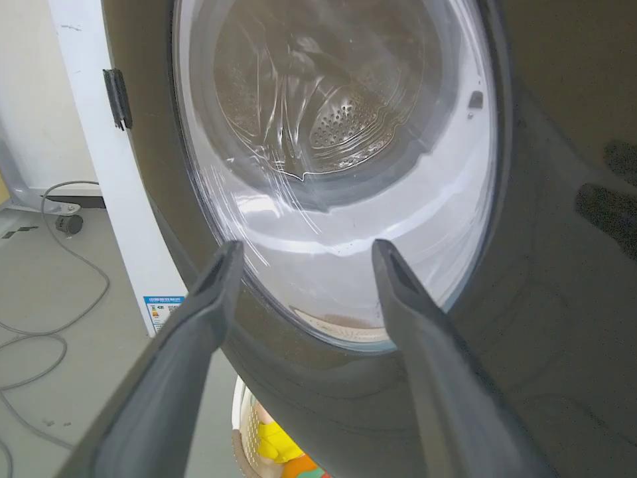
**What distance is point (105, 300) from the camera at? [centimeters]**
Approximately 71 cm.

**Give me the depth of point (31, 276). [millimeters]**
Approximately 756 mm.

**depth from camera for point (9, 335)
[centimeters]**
Approximately 62 cm.

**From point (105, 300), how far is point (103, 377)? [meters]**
Approximately 0.20 m.

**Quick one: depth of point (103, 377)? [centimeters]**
Approximately 57 cm.

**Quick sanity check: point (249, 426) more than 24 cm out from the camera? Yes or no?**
Yes.

